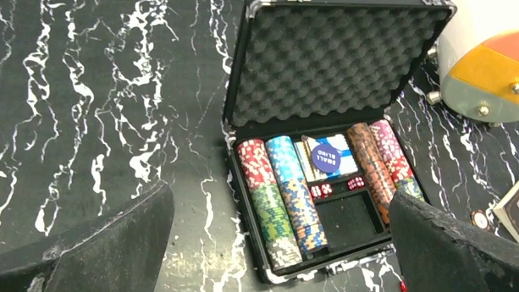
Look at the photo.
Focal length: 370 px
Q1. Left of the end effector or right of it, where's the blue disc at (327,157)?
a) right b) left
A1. a) right

